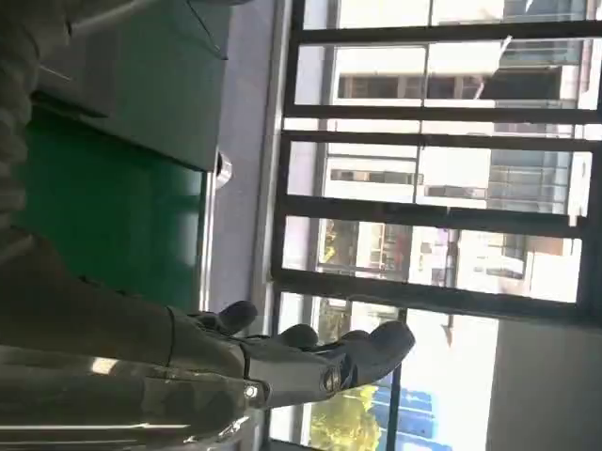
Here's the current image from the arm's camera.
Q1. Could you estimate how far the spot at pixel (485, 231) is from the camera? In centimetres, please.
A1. 235

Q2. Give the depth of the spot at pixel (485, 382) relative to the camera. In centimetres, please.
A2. 230

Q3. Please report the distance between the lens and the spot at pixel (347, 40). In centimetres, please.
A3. 281

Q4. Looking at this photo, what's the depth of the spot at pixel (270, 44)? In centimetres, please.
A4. 267

